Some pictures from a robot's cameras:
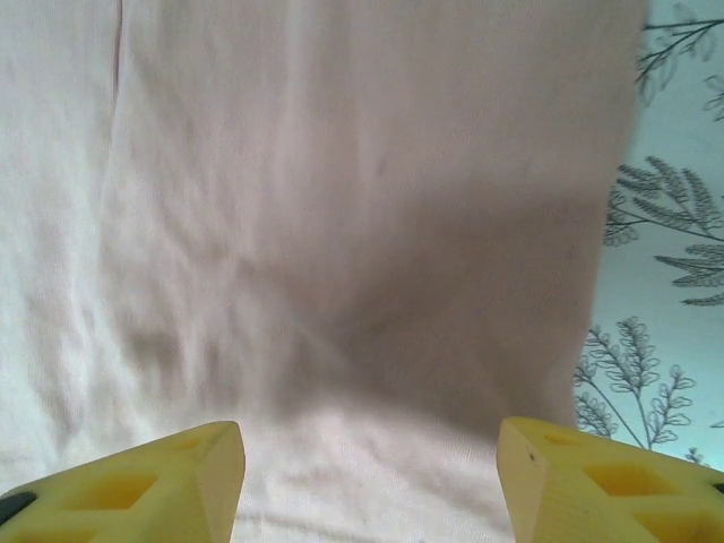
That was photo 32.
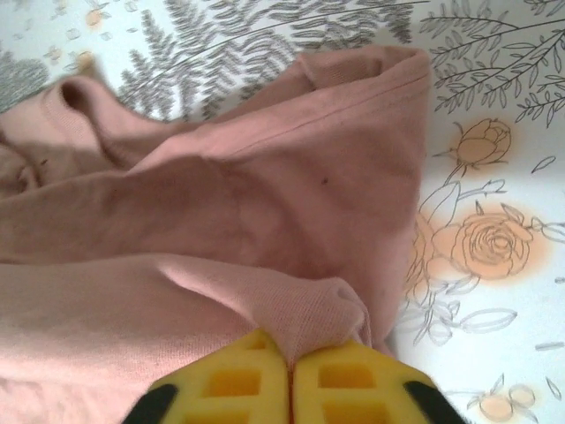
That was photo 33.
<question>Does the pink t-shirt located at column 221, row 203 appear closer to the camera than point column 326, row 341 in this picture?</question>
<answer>nope</answer>
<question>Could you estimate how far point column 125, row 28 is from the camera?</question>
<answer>roughly 18.5 centimeters</answer>
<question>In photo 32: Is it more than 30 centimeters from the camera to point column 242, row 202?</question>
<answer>nope</answer>
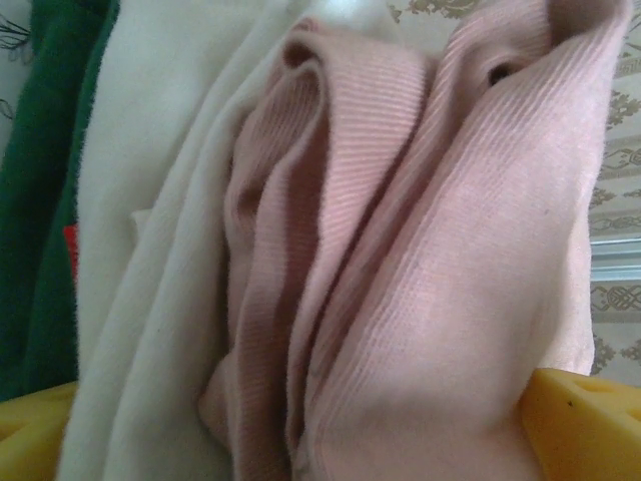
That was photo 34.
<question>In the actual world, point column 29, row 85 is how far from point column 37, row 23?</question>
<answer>roughly 1.9 centimeters</answer>
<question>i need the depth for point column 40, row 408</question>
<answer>roughly 7.3 centimeters</answer>
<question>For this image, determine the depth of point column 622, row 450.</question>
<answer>roughly 6.4 centimeters</answer>
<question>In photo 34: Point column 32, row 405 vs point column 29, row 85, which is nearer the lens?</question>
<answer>point column 32, row 405</answer>
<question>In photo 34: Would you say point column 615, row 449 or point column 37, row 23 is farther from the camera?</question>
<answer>point column 37, row 23</answer>
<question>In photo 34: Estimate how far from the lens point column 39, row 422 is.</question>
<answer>roughly 6.8 centimeters</answer>
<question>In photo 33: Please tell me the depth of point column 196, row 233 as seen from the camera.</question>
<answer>roughly 17.3 centimeters</answer>
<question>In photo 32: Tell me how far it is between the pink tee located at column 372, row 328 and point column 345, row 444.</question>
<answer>roughly 3.7 centimeters</answer>
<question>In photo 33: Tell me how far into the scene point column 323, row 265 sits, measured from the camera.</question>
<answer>roughly 14.4 centimeters</answer>
